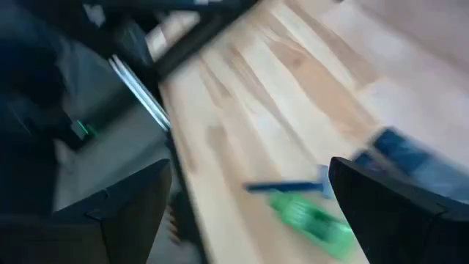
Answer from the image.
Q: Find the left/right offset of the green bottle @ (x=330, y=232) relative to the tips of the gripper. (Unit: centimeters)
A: right: 8.7
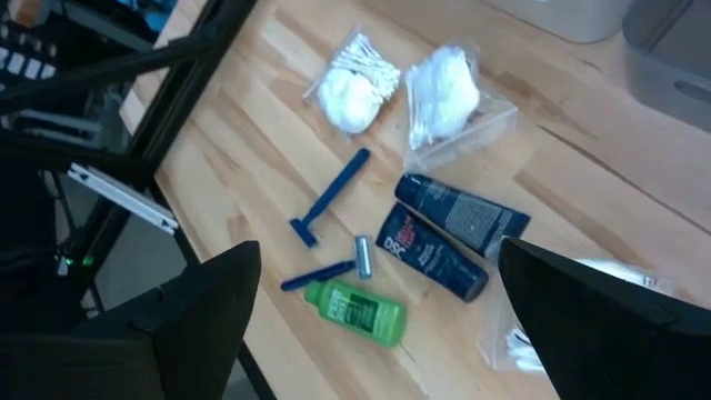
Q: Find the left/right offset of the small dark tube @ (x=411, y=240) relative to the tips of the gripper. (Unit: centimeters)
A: right: 3.8
